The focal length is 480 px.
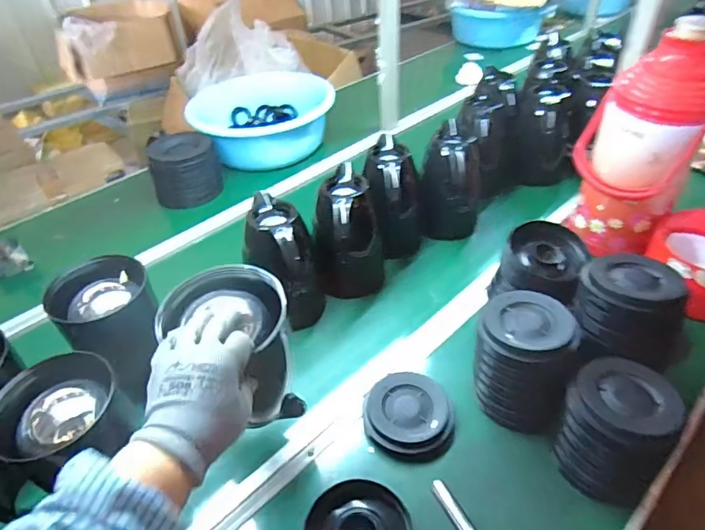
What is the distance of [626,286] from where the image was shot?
610 mm

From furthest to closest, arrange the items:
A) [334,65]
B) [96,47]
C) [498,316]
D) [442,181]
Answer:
1. [96,47]
2. [334,65]
3. [442,181]
4. [498,316]

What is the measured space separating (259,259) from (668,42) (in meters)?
0.69

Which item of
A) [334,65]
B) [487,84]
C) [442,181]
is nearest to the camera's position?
[442,181]

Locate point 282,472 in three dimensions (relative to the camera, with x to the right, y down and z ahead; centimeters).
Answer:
(-9.2, 27.2, 63.2)

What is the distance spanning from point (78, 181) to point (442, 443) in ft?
4.63

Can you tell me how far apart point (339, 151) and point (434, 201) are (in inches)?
16.88

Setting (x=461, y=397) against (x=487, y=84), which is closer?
(x=461, y=397)

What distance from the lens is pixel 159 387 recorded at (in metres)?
0.40

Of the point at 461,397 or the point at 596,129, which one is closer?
the point at 461,397

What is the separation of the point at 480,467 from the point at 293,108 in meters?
1.09

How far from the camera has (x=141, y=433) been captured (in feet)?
1.22

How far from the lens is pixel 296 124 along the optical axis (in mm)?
1205

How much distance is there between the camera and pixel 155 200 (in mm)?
1145

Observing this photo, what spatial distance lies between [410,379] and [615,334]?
27.5 centimetres

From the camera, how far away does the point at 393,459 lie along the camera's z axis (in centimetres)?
63.1

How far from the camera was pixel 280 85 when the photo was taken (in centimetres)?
136.8

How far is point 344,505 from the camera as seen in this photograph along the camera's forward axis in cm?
58.0

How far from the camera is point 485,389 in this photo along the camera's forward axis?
26.49 inches

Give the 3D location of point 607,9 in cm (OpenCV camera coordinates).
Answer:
(99.0, -99.3, 187.6)

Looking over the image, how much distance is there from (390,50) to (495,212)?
1.683 ft

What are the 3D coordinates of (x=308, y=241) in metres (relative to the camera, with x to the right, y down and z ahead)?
(-0.070, -0.038, 0.778)

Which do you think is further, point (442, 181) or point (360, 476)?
point (442, 181)
